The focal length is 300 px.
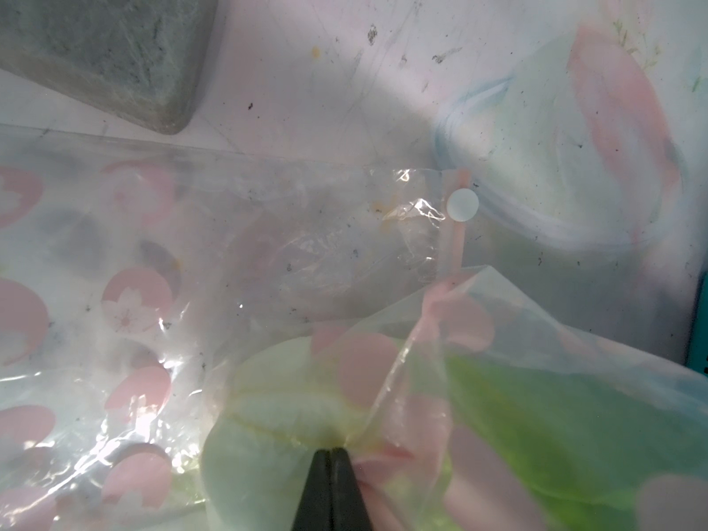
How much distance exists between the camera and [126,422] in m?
0.122

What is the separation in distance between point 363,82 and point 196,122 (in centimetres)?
8.5

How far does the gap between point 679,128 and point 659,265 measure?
0.106m

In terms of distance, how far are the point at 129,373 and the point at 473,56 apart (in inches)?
9.44

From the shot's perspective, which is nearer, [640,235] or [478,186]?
[478,186]

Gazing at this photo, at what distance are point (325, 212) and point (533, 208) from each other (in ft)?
0.494

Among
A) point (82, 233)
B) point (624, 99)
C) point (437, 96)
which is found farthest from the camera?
point (624, 99)

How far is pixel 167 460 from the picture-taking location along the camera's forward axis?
0.127 m

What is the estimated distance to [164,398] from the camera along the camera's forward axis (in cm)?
12.8

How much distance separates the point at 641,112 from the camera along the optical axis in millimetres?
255

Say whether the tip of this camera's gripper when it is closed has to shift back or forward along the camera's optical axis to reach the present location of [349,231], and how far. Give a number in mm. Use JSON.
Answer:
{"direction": "forward", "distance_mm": 70}

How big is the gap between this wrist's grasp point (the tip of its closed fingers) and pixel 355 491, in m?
0.022

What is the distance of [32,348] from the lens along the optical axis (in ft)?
0.354

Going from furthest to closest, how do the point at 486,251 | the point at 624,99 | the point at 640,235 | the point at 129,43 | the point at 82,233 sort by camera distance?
the point at 640,235
the point at 624,99
the point at 486,251
the point at 82,233
the point at 129,43

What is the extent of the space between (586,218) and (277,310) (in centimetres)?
23.6

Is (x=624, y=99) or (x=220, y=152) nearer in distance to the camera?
(x=220, y=152)

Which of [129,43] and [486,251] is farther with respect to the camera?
[486,251]

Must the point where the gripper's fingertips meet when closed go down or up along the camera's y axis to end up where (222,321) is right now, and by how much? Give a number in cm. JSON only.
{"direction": "up", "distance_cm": 3.1}

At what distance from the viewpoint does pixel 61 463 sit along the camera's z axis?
0.368 feet

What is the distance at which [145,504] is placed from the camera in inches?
4.85

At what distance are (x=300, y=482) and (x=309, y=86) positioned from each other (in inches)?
6.31

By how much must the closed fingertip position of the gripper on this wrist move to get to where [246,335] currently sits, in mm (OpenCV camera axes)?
(-46, -23, 51)

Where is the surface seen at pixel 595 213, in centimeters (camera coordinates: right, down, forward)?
(18.0, -3.5, 24.3)

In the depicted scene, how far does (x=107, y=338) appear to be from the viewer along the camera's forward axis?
0.118 meters

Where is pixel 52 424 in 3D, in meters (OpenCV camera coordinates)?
(-0.127, 0.062, 0.111)

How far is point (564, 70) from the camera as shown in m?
0.218

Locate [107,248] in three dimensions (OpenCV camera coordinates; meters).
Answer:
(-0.104, -0.007, 0.117)
